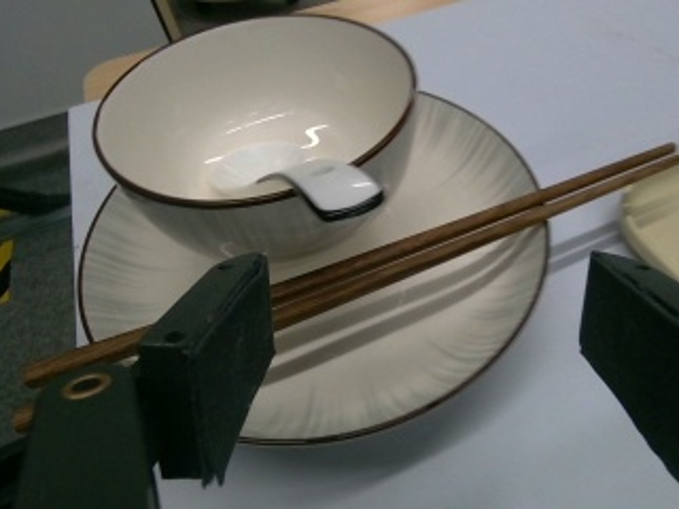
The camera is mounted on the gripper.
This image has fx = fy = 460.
Q: What's the camera's distance to the chopsticks seen at (x=482, y=221)?
(A) 16.5cm
(B) 23.5cm
(C) 33.3cm
A: A
Q: What depth would a depth sensor at the camera report for the white spoon seen at (x=323, y=189)?
(A) 5.5cm
(B) 11.4cm
(C) 23.7cm
(D) 2.6cm
A: B
Q: Tell me how far into the scene the spot at (x=37, y=264) sits, measured from the camera.
(A) 73.4cm
(B) 29.9cm
(C) 46.9cm
(D) 114.9cm
A: D
Q: Which object has the greater depth, the spot at (x=622, y=62) or the spot at (x=300, y=363)?
(A) the spot at (x=300, y=363)
(B) the spot at (x=622, y=62)
A: B
Q: the camera and the spot at (x=510, y=160) less than 43cm apart?
(A) Yes
(B) No
A: A
Q: the depth at the spot at (x=228, y=340)?
(A) 4.3cm
(B) 7.7cm
A: B
Q: distance from camera to the spot at (x=270, y=90)?
(A) 12.8cm
(B) 21.0cm
(C) 4.8cm
(D) 7.8cm
A: B
